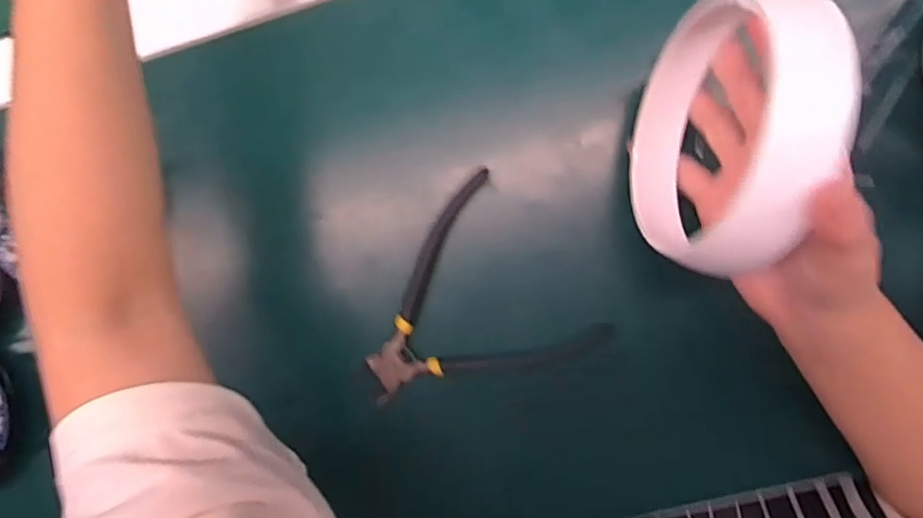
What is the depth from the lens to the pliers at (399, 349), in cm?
36.9
